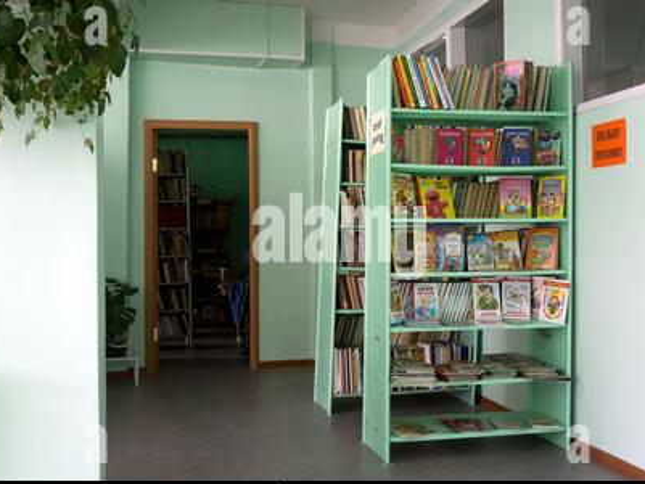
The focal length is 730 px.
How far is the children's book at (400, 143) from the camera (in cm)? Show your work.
Endpoints: (398, 125), (398, 162)
Actual span ≈ 21.5 cm
Span in the image = 162 − 125 = 37 px
Distance = focal length × actual span ÷ span in the image = 730 × 21.5 ÷ 37 = 424.2 cm
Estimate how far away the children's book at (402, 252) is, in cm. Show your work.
Endpoints: (402, 229), (402, 271)
Actual span ≈ 24.2 cm
Span in the image = 271 − 229 = 42 px
Distance = focal length × actual span ÷ span in the image = 730 × 24.2 ÷ 42 = 420.6 cm
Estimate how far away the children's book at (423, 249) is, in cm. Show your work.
Endpoints: (424, 228), (423, 272)
Actual span ≈ 25.8 cm
Span in the image = √((424 − 423)² + (272 − 228)²) = 44 px
Distance = focal length × actual span ÷ span in the image = 730 × 25.8 ÷ 44 = 428.0 cm
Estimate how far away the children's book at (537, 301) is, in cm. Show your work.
Endpoints: (539, 276), (533, 319)
Actual span ≈ 25.7 cm
Span in the image = √((539 − 533)² + (319 − 276)²) = 43 px
Distance = focal length × actual span ÷ span in the image = 730 × 25.7 ÷ 43 = 436.3 cm
